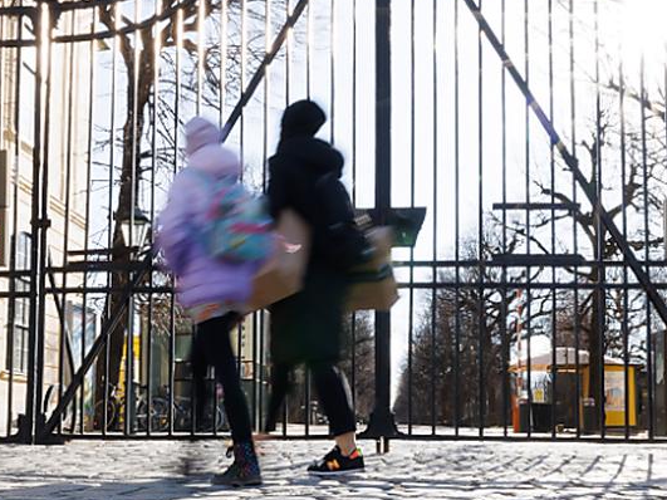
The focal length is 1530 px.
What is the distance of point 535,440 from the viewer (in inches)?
420

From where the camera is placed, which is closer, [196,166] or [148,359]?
[196,166]

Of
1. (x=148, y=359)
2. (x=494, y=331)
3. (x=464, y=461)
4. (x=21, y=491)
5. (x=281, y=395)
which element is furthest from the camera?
(x=494, y=331)

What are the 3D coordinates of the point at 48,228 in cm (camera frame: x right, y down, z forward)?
(-198, -15, 1064)

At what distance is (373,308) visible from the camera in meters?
7.53

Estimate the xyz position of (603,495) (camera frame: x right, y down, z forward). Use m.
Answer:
(1.14, 1.03, 6.44)

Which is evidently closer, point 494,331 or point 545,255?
point 545,255

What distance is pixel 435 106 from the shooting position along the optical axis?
1057 cm

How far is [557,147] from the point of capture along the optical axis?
9.86 metres

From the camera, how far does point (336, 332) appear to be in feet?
24.0

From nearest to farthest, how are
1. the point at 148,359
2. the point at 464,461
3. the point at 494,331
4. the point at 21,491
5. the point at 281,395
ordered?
1. the point at 21,491
2. the point at 281,395
3. the point at 464,461
4. the point at 148,359
5. the point at 494,331

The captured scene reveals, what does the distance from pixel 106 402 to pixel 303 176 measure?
418 centimetres

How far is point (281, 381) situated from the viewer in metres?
7.57

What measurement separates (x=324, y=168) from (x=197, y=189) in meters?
0.72

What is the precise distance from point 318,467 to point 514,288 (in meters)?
2.58

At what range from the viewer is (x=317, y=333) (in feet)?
23.8

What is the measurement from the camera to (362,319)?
4354 cm

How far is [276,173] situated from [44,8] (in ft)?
13.6

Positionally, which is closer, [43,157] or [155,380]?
[43,157]

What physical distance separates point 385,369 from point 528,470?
1.97 meters

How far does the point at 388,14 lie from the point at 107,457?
11.9 feet

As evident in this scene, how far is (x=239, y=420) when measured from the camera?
7096 millimetres

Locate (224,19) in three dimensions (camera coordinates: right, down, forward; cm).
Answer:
(-89, -187, 1239)
